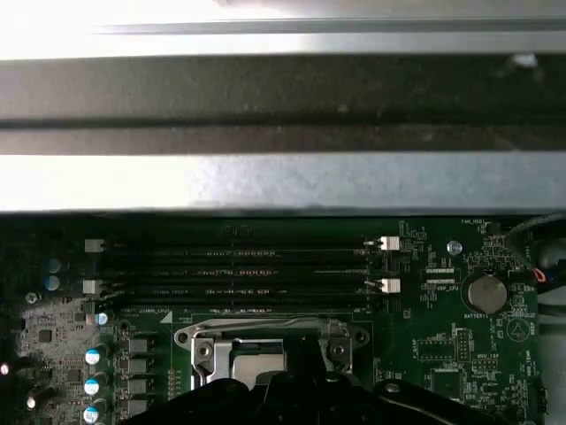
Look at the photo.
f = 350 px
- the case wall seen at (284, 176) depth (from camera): 4.1 cm
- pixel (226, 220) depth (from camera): 19.0 cm
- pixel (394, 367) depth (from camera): 18.4 cm
